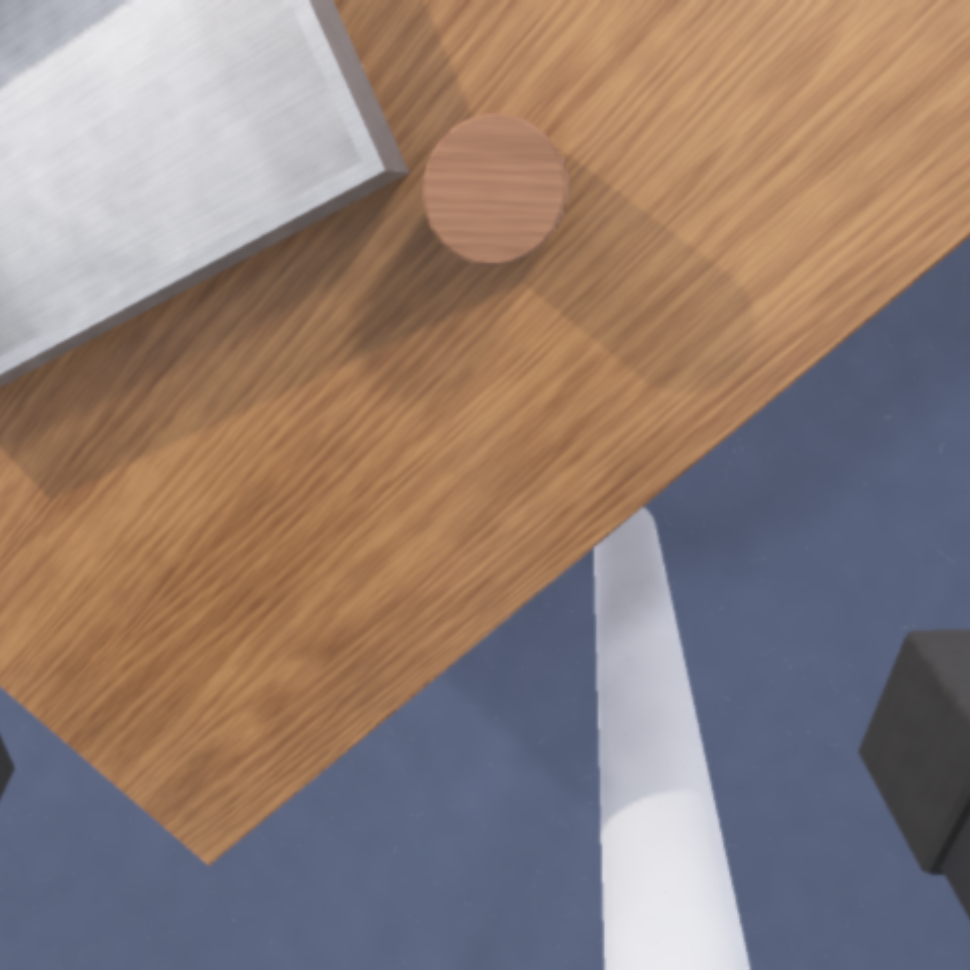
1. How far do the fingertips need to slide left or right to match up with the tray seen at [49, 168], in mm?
left 182
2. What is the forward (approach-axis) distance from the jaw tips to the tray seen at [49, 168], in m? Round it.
0.36
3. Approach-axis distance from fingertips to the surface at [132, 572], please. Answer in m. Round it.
0.31
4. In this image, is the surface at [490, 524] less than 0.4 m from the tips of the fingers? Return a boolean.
True
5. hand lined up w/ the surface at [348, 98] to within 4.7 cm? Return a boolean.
True
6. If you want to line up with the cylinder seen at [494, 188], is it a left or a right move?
right
